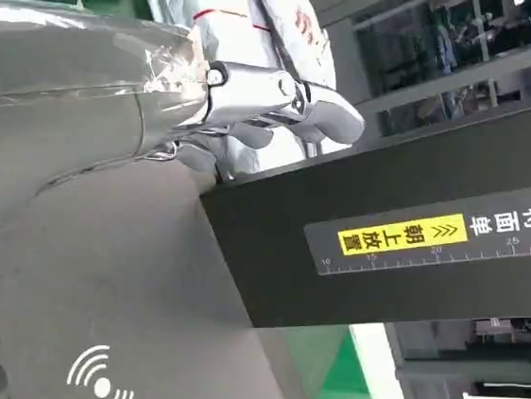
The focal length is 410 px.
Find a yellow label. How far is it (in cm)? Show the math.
Location: (434, 231)
Edge pixels: (340, 243), (465, 227)
Size in pixels = √((465 − 340)² + (243 − 227)²) = 126 px
Real size ≈ 8.6 cm
Depth = focal length × real size ÷ size in pixels = 410 × 8.6 ÷ 126 = 28.0 cm
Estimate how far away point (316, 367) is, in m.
0.511
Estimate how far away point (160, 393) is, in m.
0.288
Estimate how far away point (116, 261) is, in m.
0.277
